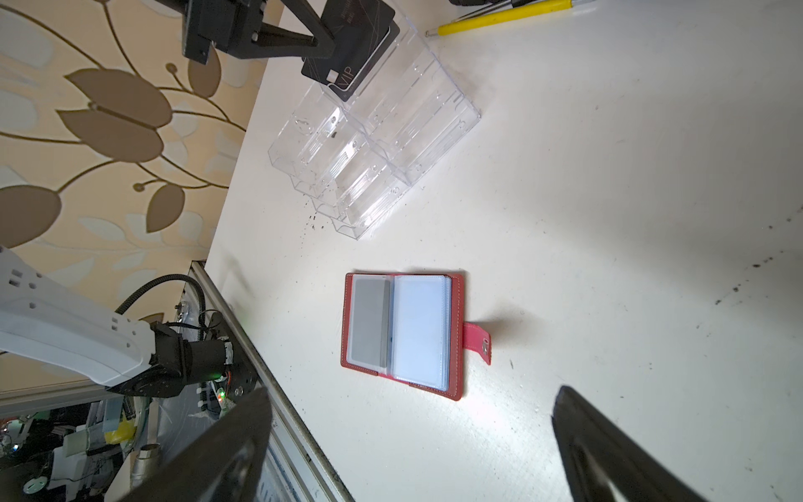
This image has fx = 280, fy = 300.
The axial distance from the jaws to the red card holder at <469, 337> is 0.124 m.
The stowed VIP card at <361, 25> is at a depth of 0.249 m.
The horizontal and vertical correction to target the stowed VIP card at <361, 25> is 0.044 m to the left and 0.140 m up.
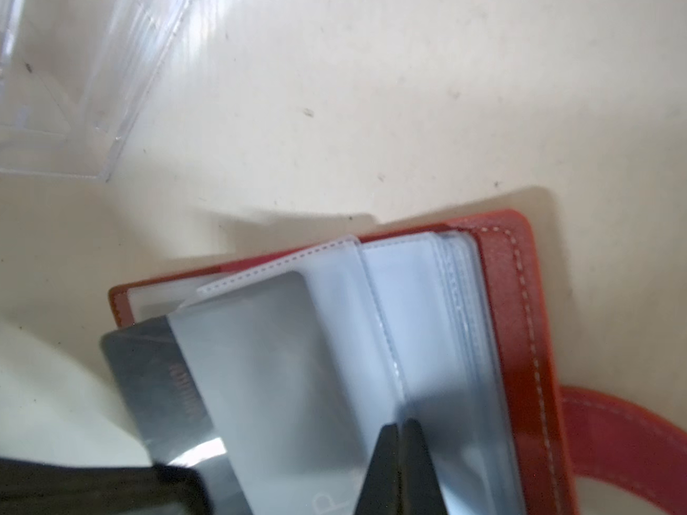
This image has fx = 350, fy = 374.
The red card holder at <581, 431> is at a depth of 0.081 m.
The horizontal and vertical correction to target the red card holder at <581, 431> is 0.042 m to the right and 0.016 m up.
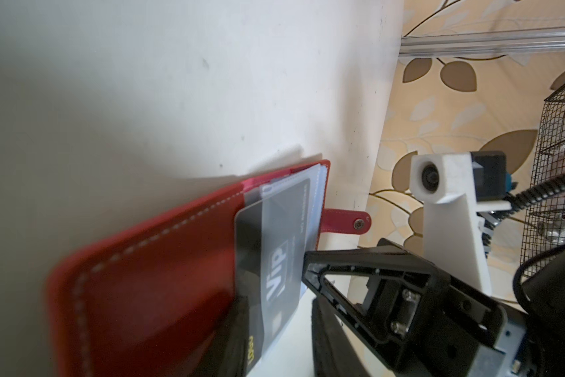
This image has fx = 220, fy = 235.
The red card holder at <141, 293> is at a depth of 0.057 m.
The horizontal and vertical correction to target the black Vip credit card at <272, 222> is 0.005 m to the left and 0.020 m up.
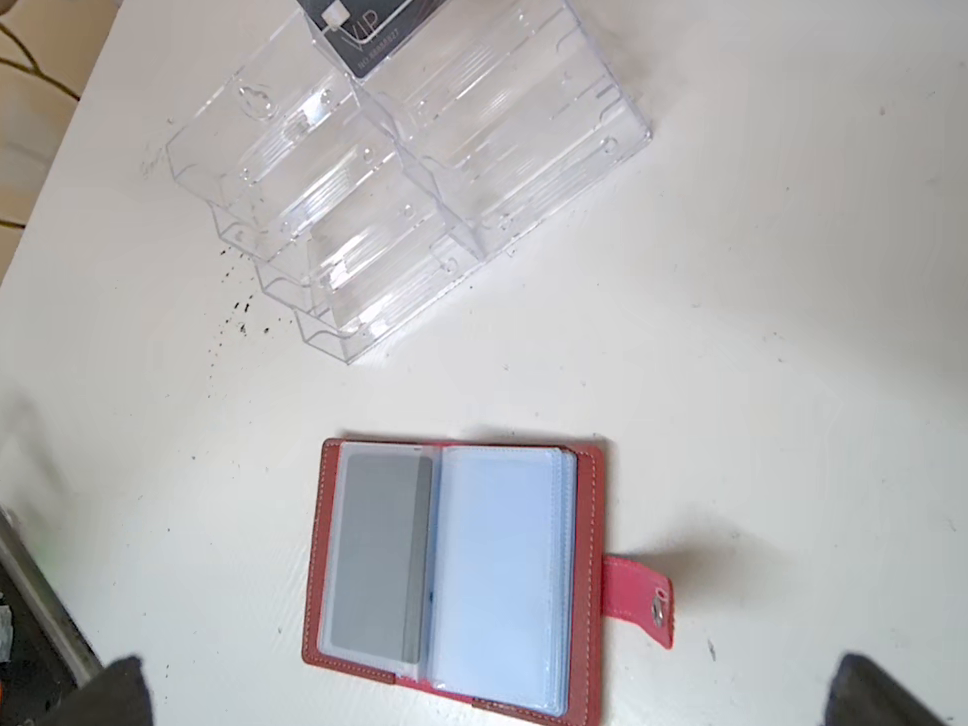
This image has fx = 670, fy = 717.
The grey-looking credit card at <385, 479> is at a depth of 0.326 m.
